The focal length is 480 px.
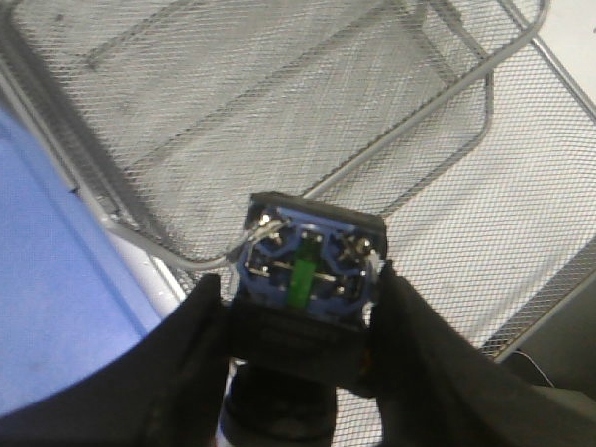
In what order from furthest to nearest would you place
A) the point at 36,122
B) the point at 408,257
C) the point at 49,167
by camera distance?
the point at 408,257 > the point at 49,167 > the point at 36,122

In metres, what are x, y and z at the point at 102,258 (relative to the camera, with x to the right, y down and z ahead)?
(-0.140, 0.025, 0.354)

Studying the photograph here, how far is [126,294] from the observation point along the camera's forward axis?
0.352m

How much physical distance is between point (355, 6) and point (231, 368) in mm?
308

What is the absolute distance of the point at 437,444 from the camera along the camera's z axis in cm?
7.9

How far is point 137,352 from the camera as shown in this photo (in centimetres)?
8.4

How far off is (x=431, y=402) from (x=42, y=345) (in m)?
0.360

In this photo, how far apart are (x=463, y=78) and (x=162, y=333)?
222 millimetres

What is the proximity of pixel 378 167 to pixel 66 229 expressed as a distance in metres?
0.249

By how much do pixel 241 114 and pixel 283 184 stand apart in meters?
0.060

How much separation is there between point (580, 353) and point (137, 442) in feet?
3.841

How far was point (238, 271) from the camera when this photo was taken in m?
0.120

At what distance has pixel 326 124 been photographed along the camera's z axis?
0.367 meters

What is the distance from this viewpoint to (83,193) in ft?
0.689

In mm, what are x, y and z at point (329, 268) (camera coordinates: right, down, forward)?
(7, 11, 114)

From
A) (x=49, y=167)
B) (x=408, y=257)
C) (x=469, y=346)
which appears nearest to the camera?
(x=469, y=346)

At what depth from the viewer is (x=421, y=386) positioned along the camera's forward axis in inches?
3.39

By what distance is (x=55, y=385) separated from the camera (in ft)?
1.195

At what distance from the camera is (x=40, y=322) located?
37.0 centimetres

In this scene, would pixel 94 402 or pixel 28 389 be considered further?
pixel 28 389

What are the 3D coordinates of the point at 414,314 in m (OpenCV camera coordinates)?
(0.023, 0.018, 0.099)

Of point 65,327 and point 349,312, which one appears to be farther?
point 65,327

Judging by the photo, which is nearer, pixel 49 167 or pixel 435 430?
pixel 435 430
